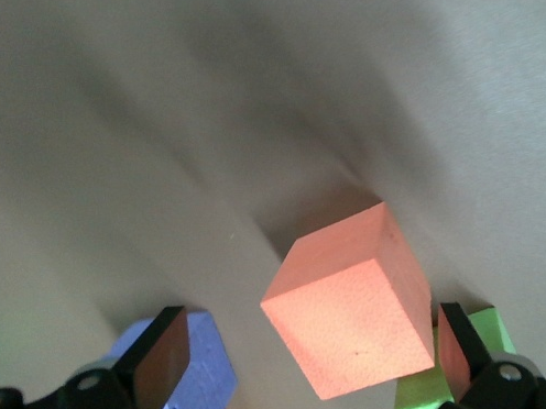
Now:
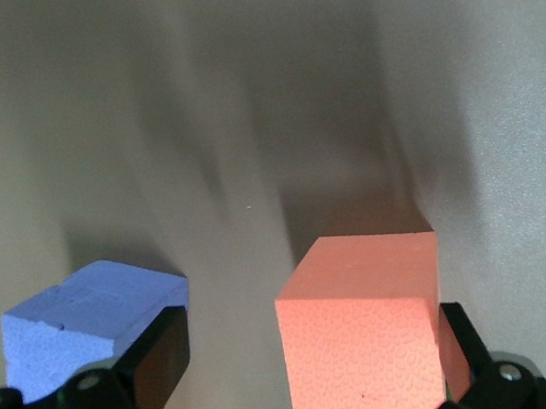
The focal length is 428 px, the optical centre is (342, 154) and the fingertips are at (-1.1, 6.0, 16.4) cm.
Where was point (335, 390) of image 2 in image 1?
[334, 357]
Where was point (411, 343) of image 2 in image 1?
[373, 299]
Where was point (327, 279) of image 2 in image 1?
[299, 272]
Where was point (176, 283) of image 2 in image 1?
[200, 318]
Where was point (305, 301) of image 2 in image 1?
[282, 295]
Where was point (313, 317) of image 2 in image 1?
[293, 306]
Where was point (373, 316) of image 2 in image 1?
[336, 288]
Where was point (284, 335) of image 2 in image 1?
[278, 328]
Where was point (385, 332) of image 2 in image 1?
[351, 298]
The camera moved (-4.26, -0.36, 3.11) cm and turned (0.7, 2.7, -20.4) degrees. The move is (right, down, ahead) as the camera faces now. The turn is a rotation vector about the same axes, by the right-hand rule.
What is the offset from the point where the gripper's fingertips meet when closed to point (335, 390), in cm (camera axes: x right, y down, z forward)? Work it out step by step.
Match in image 1: (334, 357)
Lens distortion: small
With the camera's turn undone = (334, 357) rotated by (-0.7, -2.7, 20.4) degrees = (242, 345)
Parallax in x = 242 - 335 = -93 px
Pixels from centre = 242 - 342 = -100 px
Depth = (focal length * move right - pixels from centre * move ahead) / parallax = (428 * (-4.26) - (-100) * 3.11) / (-93) = (-1823.28 - (-311)) / (-93) = -1512.28 / (-93) = 16.3 cm
Right of the camera: about -0.3 cm
Down from the camera: about 9.2 cm
Offset = (right, down, depth) - fingertips = (-0.3, 9.2, 16.3) - (-1.1, 6.0, 16.4) = (0.8, 3.2, -0.1) cm
Between the fingers? no
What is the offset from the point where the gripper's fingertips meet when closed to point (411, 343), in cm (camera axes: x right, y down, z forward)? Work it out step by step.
Match in image 1: (373, 299)
Lens distortion: small
With the camera's turn undone = (373, 299) rotated by (-0.7, -2.7, 20.4) degrees = (300, 303)
Parallax in x = 300 - 411 = -111 px
Pixels from centre = 300 - 342 = -42 px
Depth = (focal length * move right - pixels from centre * move ahead) / parallax = (428 * (-4.26) - (-42) * 3.11) / (-111) = (-1823.28 - (-130.62)) / (-111) = -1692.66 / (-111) = 15.2 cm
Right of the camera = (x - centre x) * depth / focal length = (411 - 342) * 15.2 / 428 = 2.5 cm
Down from the camera = (y - centre y) * depth / focal length = (343 - 154) * 15.2 / 428 = 6.7 cm
Offset = (right, down, depth) - fingertips = (2.5, 6.7, 15.2) - (-1.1, 6.0, 16.4) = (3.6, 0.7, -1.2) cm
Between the fingers? maybe
